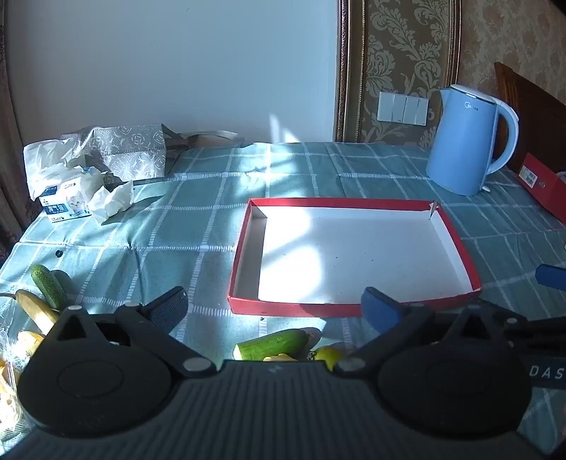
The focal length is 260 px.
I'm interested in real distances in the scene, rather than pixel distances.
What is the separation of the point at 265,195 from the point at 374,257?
223 mm

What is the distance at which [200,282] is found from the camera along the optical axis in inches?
12.50

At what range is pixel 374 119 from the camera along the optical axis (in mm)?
691

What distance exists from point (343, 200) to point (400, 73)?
1.675 ft

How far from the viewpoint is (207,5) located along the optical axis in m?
0.53

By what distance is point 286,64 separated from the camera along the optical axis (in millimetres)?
641

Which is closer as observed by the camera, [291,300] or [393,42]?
[291,300]

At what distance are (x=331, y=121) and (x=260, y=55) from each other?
0.936 feet

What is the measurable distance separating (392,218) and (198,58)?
2.175 feet

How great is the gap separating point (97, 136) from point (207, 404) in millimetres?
617

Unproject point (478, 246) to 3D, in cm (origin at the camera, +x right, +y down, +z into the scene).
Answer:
(35.0, 3.8, 35.2)

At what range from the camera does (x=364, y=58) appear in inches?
22.69

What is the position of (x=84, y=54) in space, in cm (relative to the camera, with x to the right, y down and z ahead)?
(-62.3, -56.0, 55.8)

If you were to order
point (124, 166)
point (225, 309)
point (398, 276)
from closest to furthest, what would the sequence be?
point (225, 309) → point (398, 276) → point (124, 166)

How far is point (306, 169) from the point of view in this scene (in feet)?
1.82

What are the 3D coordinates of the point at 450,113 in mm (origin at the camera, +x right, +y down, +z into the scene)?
(377, -236, 434)

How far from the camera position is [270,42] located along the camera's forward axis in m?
0.60

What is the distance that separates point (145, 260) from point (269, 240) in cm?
18.4

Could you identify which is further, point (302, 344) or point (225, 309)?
point (225, 309)

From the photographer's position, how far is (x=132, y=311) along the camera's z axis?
0.08m

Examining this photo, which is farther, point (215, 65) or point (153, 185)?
point (215, 65)

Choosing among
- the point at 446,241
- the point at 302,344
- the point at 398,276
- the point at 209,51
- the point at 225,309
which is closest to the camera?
the point at 302,344

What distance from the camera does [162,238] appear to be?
1.258 ft
